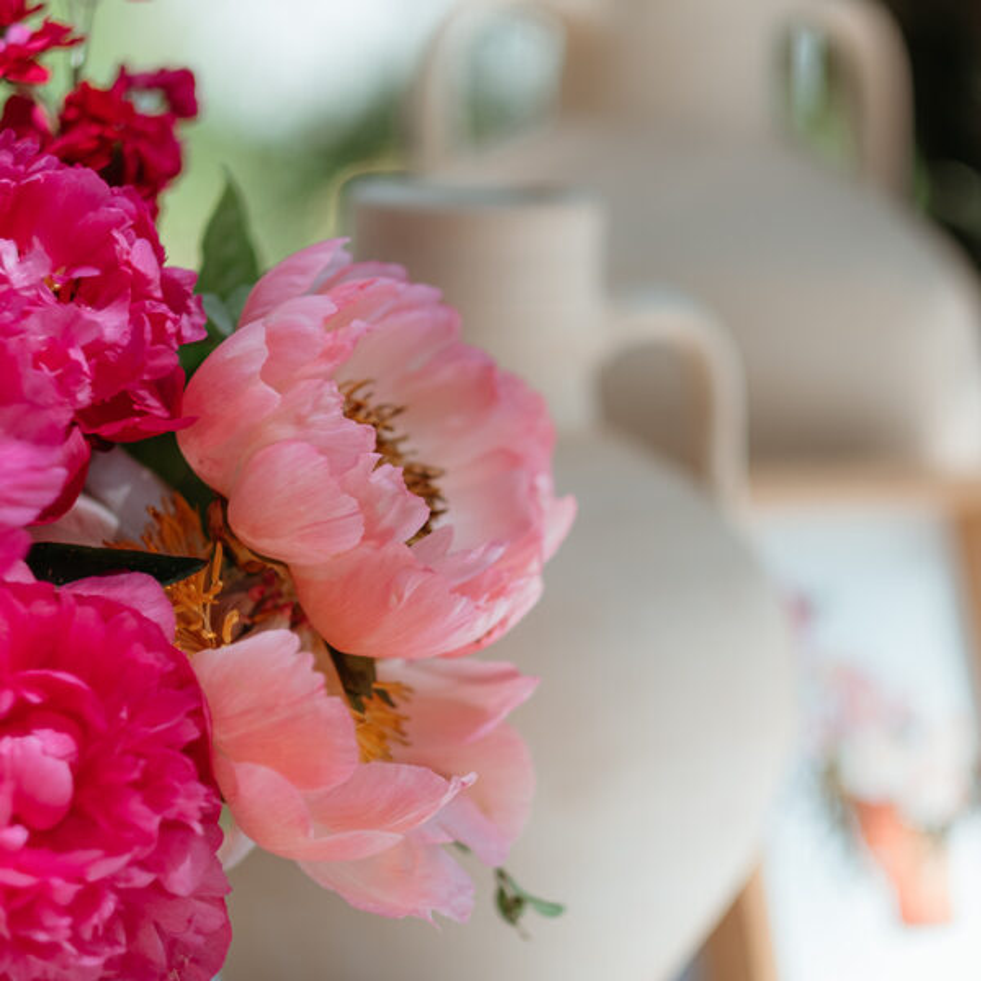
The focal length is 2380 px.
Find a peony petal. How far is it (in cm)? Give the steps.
Location: (290, 818)
Edge pixels: (218, 780), (373, 854)
Size in the image = √((373 − 218)² + (854 − 780)²) = 172 px
Physical size ≈ 4.5 cm
Depth = focal length × physical size / size in the image = 2380 × 4.5 / 172 = 62.3 cm
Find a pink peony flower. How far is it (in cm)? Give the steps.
Location: (376, 458)
Edge pixels: (255, 288), (501, 631)
Size in the image = √((501 − 255)² + (631 − 288)²) = 422 px
Physical size ≈ 11.5 cm
Depth = focal length × physical size / size in the image = 2380 × 11.5 / 422 = 64.9 cm
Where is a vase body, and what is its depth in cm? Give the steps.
Location: (594, 645)
Edge pixels: (574, 200), (581, 978)
Size in the image = √((581 − 574)² + (978 − 200)²) = 778 px
Physical size ≈ 27.3 cm
Depth = focal length × physical size / size in the image = 2380 × 27.3 / 778 = 83.5 cm
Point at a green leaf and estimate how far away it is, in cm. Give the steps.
Location: (105, 563)
Edge pixels: (26, 559), (203, 568)
Size in the image = √((203 − 26)² + (568 − 559)²) = 177 px
Physical size ≈ 4.7 cm
Depth = focal length × physical size / size in the image = 2380 × 4.7 / 177 = 63.2 cm
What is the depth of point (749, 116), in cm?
161.3
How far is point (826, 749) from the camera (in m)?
1.35
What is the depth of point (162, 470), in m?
0.71
